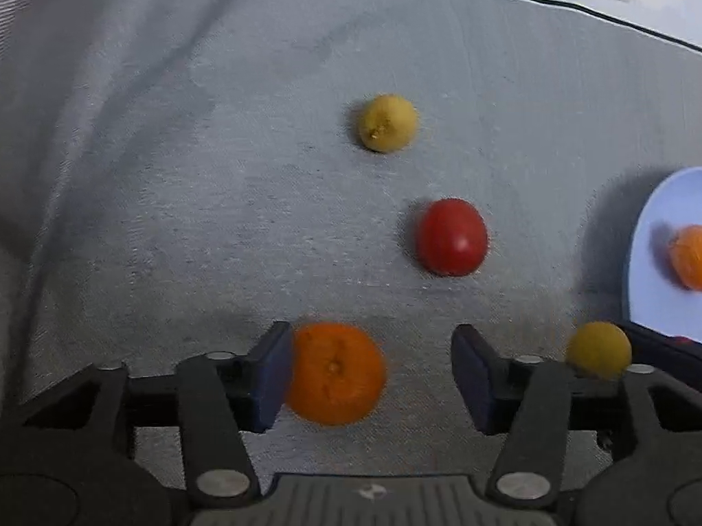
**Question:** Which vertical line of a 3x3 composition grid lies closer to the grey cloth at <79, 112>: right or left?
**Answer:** left

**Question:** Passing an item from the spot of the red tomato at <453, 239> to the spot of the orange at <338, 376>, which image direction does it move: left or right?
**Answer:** left

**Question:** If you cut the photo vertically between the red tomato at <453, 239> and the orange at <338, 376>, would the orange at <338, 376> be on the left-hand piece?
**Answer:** yes

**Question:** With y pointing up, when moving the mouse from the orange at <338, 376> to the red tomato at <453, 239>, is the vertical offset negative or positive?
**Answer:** positive

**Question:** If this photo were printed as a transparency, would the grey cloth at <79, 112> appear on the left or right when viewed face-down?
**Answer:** right

